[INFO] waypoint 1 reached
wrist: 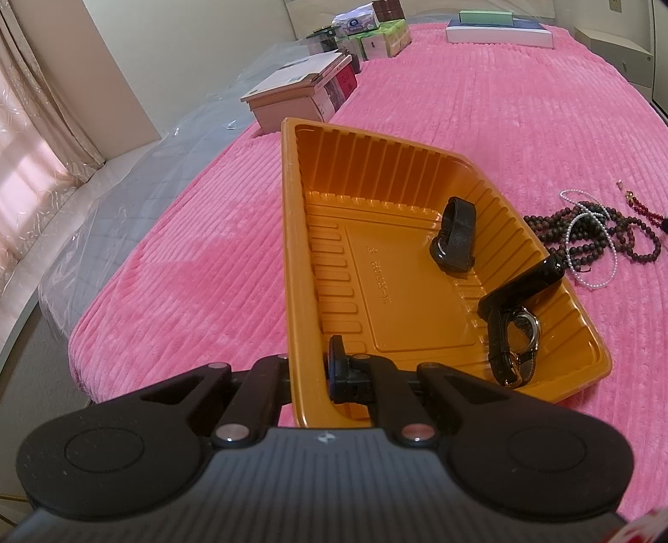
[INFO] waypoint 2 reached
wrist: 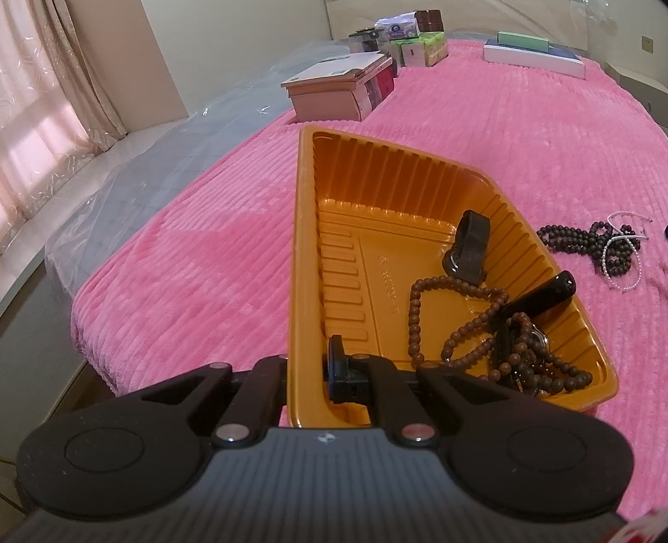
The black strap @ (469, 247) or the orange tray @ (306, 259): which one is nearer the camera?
orange tray
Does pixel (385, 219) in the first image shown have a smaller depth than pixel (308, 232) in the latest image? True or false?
false
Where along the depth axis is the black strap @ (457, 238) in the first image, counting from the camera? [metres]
0.260
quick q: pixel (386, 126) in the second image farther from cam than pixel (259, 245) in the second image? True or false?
true
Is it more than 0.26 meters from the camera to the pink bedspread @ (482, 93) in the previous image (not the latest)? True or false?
true
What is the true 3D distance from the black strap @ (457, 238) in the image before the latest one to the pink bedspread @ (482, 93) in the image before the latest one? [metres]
0.413
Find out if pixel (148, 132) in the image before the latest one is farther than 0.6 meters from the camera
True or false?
true
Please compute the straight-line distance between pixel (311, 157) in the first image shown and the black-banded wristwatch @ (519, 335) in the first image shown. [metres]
0.225
